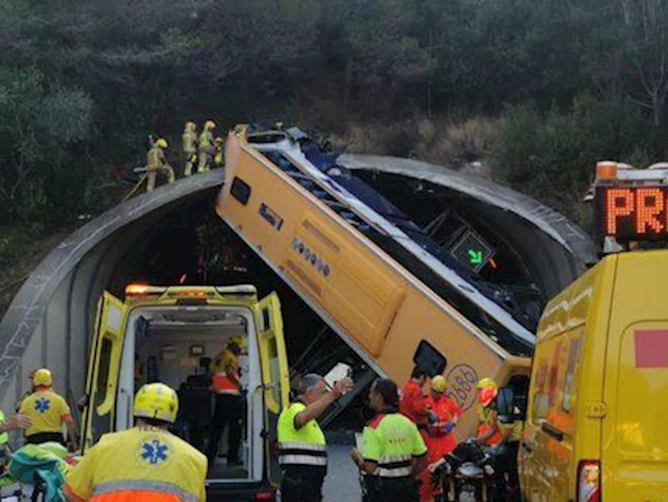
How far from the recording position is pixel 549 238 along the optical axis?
1850cm

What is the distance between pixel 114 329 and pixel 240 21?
19.1m

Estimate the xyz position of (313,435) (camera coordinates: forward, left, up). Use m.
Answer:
(8.31, 0.16, -1.38)

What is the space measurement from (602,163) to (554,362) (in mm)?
1179

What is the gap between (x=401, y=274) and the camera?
14089mm

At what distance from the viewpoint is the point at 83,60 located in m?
24.1

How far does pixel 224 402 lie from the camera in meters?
12.0

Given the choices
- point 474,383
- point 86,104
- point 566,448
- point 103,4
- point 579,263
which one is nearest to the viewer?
point 566,448

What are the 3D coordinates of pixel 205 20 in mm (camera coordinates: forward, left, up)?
(27943, 3227, 5794)

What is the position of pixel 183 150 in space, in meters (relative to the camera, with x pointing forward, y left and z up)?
(24.18, 3.28, 2.18)

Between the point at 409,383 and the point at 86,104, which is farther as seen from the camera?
the point at 86,104

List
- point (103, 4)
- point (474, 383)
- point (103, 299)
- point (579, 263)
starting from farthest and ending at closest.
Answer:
point (103, 4) → point (579, 263) → point (474, 383) → point (103, 299)

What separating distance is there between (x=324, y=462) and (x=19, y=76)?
15317 mm

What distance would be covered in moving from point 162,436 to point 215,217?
53.8 feet

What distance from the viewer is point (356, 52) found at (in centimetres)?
2855

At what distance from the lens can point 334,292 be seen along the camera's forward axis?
591 inches

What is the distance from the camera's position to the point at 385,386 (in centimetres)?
757

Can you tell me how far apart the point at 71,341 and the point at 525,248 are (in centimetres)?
814

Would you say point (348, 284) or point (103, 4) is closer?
point (348, 284)

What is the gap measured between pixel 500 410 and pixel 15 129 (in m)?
15.2

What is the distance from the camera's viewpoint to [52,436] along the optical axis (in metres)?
9.70

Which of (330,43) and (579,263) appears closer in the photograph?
(579,263)

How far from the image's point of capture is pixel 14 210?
21.2 meters
